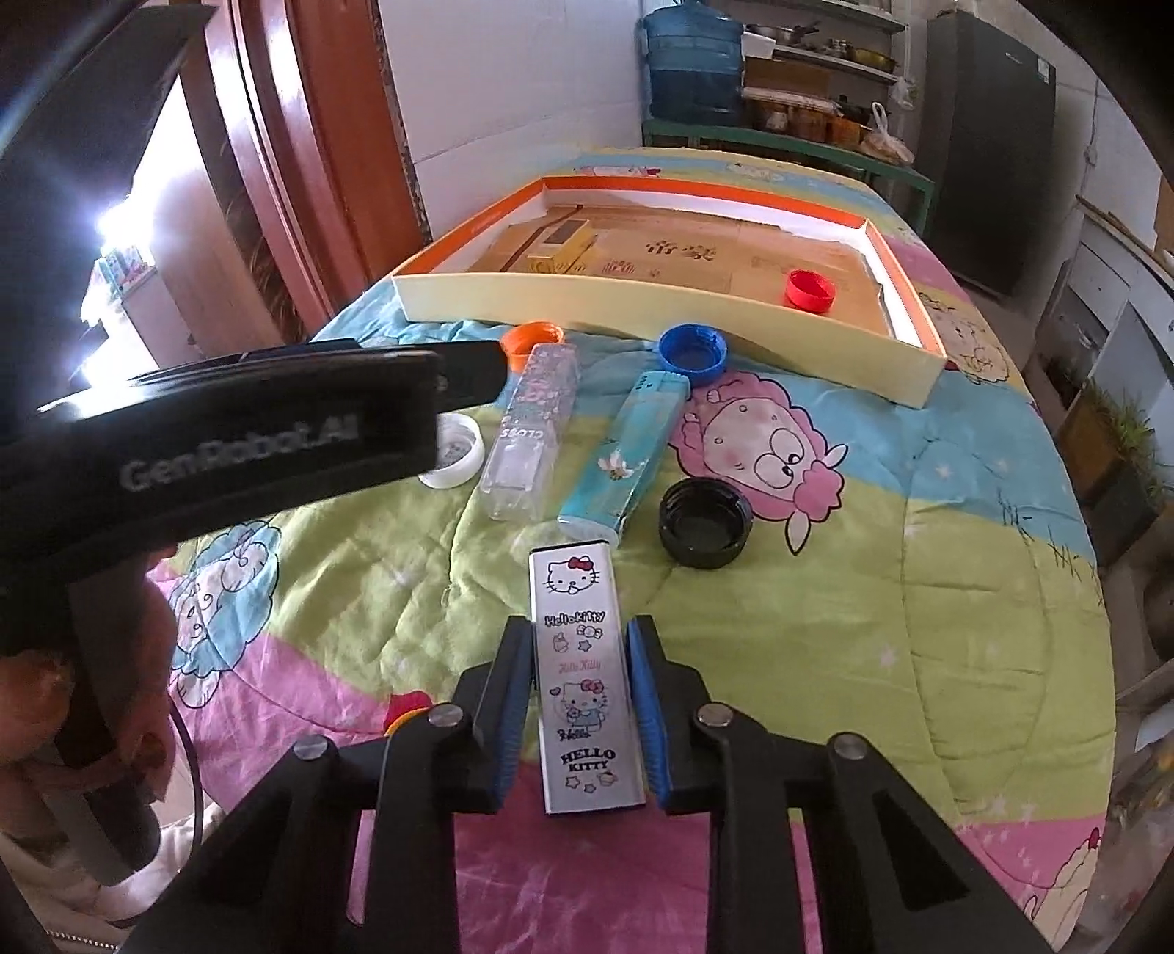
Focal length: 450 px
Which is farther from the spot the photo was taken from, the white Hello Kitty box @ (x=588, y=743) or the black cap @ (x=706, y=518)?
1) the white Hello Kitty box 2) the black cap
2
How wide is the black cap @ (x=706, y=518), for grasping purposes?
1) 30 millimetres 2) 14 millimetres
1
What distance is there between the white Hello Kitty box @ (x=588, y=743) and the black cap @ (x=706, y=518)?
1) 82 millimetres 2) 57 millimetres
1
